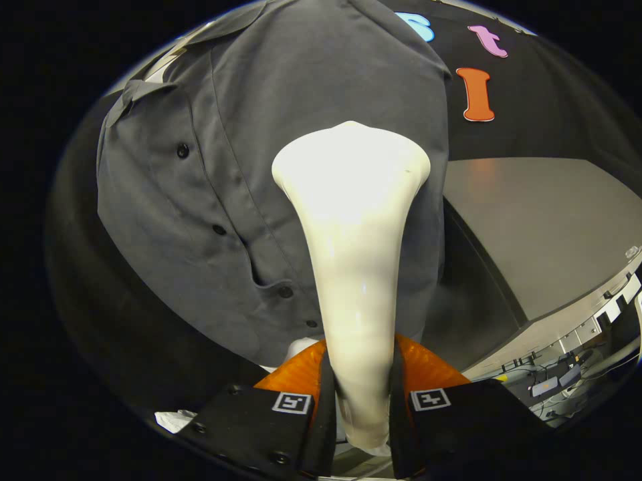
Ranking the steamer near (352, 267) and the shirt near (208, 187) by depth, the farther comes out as the shirt.
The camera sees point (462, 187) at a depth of 230 millimeters.
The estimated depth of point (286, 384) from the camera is 78 millimeters.
